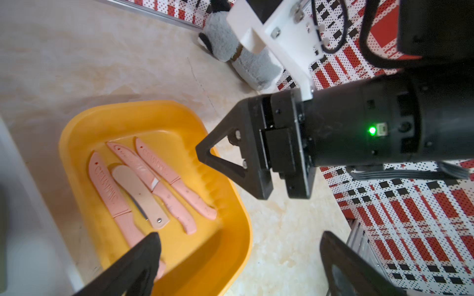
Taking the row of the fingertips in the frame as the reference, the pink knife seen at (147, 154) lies above it.
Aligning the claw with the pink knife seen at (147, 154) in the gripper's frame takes 14.2 cm to the left and 4.0 cm down.
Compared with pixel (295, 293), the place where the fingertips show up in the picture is higher.
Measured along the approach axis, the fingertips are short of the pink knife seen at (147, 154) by 16.3 cm.
